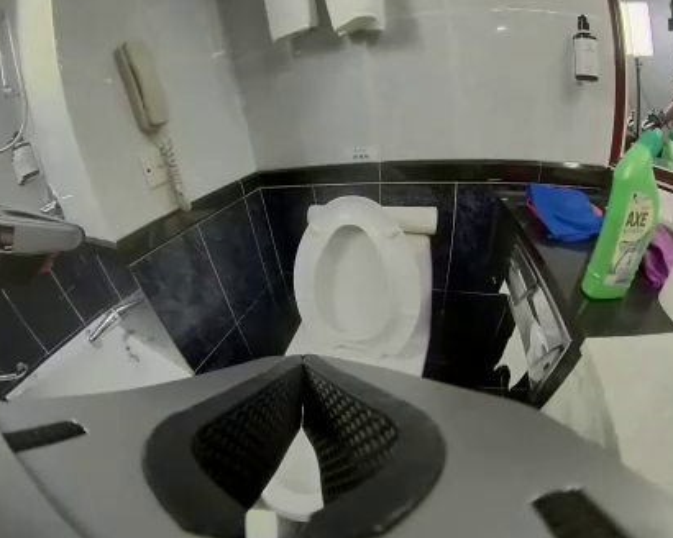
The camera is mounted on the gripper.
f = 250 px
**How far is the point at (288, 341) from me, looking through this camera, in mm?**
Around 1318mm.

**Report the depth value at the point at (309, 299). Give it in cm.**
Maybe 72cm.

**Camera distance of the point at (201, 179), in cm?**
Its depth is about 62cm.

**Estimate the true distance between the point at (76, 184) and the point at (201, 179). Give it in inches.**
~13in

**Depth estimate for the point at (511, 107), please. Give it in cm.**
About 51cm.

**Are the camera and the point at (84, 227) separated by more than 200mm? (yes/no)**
yes

